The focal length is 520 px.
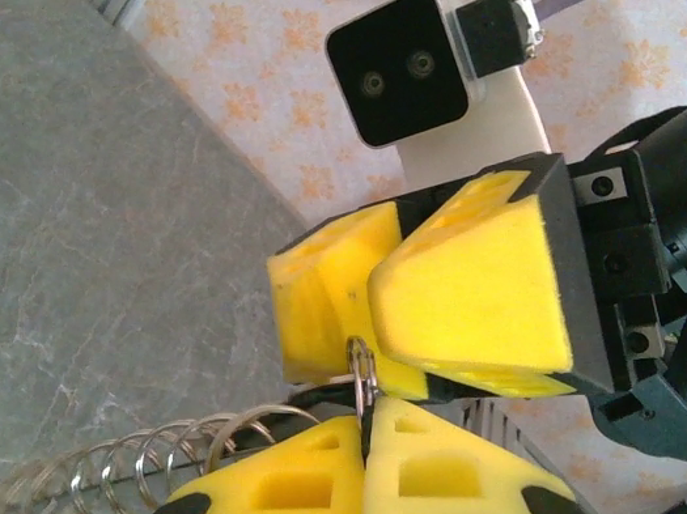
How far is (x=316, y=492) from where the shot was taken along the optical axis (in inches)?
2.76

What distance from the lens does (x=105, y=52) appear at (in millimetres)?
580

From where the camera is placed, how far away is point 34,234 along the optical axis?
398 millimetres

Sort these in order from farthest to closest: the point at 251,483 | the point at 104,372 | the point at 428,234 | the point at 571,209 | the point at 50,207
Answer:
the point at 50,207 > the point at 104,372 > the point at 571,209 > the point at 428,234 > the point at 251,483

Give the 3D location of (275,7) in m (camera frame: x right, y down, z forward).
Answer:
(-0.080, -0.295, 0.597)

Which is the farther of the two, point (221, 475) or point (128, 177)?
point (128, 177)

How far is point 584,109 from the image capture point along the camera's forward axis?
1.788 feet

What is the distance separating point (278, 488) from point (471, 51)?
0.141m

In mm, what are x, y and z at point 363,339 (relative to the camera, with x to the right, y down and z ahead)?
(5, 19, 120)

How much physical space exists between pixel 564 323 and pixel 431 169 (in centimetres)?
10.2

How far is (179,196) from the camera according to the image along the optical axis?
0.534 meters

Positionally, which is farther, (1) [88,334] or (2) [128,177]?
(2) [128,177]

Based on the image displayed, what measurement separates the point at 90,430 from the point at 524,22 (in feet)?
1.148

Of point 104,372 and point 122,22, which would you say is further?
point 122,22

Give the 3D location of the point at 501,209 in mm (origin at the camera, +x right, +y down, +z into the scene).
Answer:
(30, -9, 96)

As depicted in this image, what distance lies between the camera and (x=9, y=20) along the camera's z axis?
50.5 cm

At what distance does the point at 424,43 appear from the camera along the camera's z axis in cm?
15.9

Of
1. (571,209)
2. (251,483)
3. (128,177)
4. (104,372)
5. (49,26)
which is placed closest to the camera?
(251,483)

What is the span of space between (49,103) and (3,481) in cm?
33.6

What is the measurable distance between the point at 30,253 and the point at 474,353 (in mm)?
393

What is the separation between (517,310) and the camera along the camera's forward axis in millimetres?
92

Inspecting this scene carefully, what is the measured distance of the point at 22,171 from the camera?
1.382ft

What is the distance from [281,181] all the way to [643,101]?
1.442 ft
